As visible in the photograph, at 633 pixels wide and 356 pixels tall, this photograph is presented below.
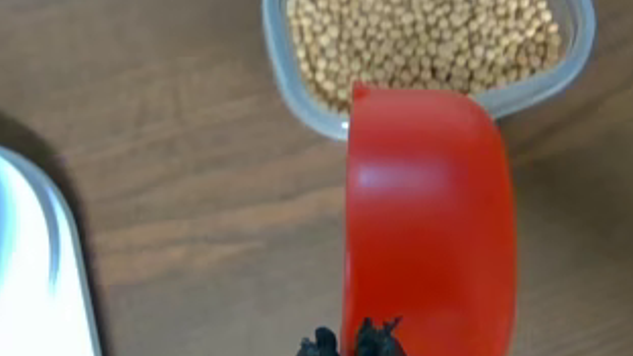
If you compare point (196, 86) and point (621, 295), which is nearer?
point (621, 295)

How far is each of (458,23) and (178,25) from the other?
0.18m

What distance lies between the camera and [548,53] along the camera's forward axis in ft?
1.11

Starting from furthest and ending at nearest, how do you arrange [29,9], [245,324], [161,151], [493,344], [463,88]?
1. [29,9]
2. [161,151]
3. [245,324]
4. [463,88]
5. [493,344]

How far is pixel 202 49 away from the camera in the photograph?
1.340 ft

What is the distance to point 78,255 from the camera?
1.199 ft

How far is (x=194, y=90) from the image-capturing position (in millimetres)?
402

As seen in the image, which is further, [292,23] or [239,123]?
[239,123]

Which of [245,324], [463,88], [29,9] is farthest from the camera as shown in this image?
[29,9]

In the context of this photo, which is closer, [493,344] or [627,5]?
[493,344]

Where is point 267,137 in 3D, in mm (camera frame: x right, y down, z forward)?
(-29, -24, 391)

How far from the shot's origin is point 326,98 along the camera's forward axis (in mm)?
334

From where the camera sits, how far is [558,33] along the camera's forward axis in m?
0.34

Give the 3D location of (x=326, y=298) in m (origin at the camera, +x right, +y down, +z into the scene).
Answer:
(0.006, 0.066, 0.366)

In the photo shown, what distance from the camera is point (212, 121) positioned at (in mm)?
396

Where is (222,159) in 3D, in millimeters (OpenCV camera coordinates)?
(-55, -11, 390)

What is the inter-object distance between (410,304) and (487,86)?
0.822ft

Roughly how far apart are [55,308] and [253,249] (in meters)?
0.11

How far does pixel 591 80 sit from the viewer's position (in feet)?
1.26

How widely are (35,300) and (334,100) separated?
7.21 inches

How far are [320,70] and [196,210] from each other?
112mm

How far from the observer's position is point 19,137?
40.2 cm

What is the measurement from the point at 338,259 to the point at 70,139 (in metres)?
0.18
